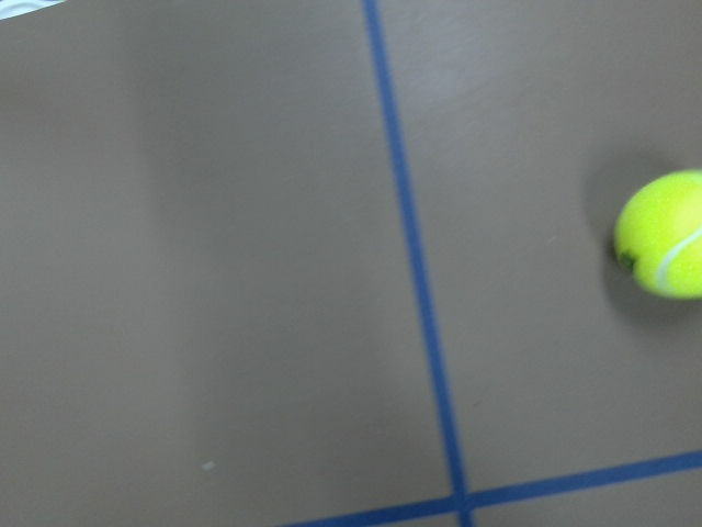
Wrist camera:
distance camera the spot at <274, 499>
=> Seen from the camera, the spot at <274, 499> lies at a depth of 13.3 in.
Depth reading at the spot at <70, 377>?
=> The distance from the camera to the spot at <70, 377> is 14.2 in.
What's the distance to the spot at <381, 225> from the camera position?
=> From the look of it, the spot at <381, 225> is 13.5 in from the camera.
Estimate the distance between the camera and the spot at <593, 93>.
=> Looking through the camera, the spot at <593, 93> is about 13.1 in away.
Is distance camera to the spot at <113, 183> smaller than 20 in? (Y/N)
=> Y
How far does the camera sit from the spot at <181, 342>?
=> The distance between the lens and the spot at <181, 342> is 14.0 in.
